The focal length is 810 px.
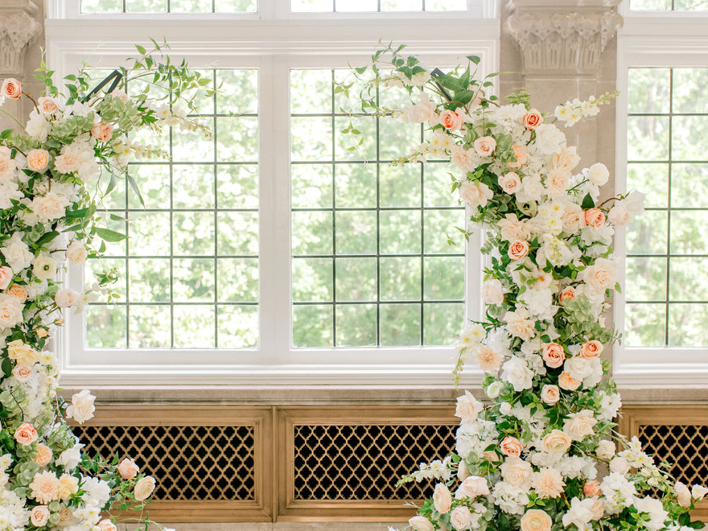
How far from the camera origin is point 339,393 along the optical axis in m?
4.17

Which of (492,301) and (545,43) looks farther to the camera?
(545,43)

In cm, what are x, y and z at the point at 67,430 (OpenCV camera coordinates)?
(-119, 68, 327)

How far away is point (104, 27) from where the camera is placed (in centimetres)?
425

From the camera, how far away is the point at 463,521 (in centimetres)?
317

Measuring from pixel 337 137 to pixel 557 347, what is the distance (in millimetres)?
1911

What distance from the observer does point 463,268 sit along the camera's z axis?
15.0ft

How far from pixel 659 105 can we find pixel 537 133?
174 cm

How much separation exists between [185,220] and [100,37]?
3.50 feet

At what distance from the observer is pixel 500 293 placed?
130 inches

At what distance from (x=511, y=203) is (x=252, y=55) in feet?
6.07

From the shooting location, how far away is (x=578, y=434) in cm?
315

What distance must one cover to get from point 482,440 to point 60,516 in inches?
68.0

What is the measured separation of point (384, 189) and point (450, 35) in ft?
2.90

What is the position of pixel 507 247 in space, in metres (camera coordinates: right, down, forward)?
(0.61, -0.07, 3.27)

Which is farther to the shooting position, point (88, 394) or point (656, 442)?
point (656, 442)

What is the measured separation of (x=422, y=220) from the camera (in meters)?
4.54

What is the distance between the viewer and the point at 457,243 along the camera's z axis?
4316mm

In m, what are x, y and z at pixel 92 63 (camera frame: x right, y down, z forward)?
(-1.41, -1.09, 4.30)

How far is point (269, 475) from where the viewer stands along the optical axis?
13.6ft

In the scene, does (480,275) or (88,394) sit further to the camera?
(480,275)
